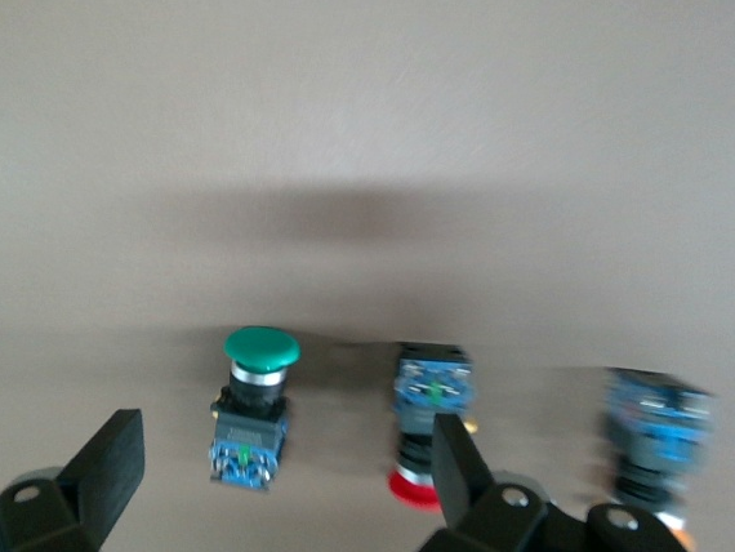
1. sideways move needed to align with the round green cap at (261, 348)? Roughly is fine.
0.02 meters to the left.
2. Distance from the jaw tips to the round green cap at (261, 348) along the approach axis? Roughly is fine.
Around 0.09 meters to go.
